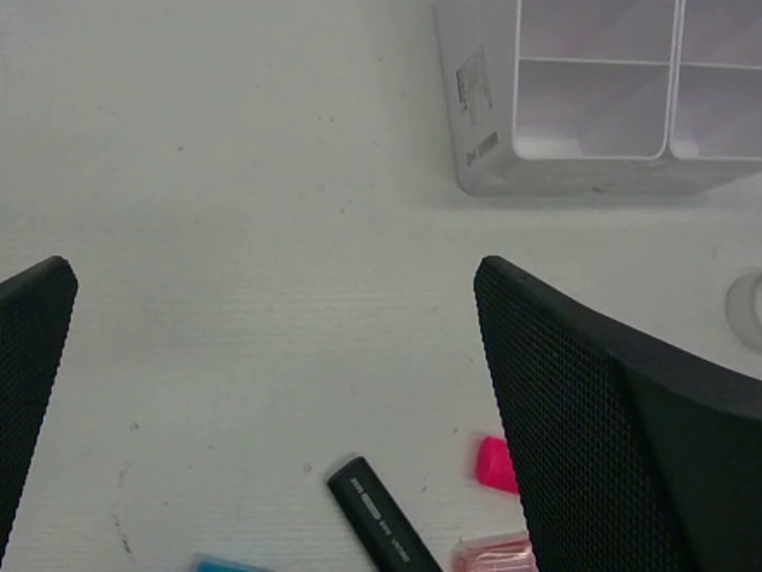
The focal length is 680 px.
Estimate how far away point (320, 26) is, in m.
0.435
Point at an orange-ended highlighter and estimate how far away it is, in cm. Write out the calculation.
Pixel: (387, 524)
Opposite edges: (368, 553), (410, 526)
Apparent size = √((410 − 368)² + (553 − 526)²) = 50 px
Physical size ≈ 2.5 cm
Depth = focal length × physical size / apparent size = 680 × 2.5 / 50 = 34.0 cm
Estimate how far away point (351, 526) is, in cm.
34.6
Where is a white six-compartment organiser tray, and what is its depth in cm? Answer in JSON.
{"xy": [482, 102], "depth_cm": 38.4}
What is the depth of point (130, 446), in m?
0.341
